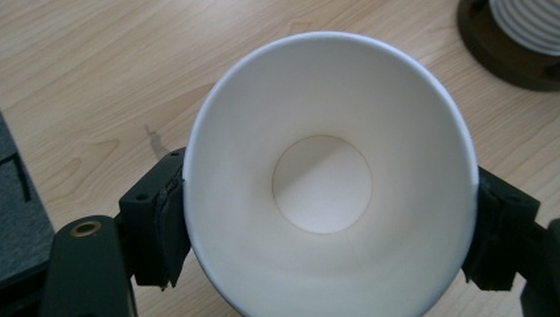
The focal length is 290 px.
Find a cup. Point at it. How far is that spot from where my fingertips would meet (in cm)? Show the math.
Where the fingertips would meet: pixel (304, 177), depth ≈ 11.4 cm
Cup: pixel (330, 184), depth ≈ 13.4 cm
Ahead = object depth - fingertip depth = 13.4 - 11.4 = 2.0 cm
Right of the fingertips ≈ 1.4 cm
Down from the fingertips ≈ 0.5 cm
Straight-line distance = √(ahead² + right² + down²) = √(2.0² + 1.4² + 0.5²) = 2.5 cm
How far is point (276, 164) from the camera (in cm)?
14.1
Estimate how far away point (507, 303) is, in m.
0.156
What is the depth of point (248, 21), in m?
0.209
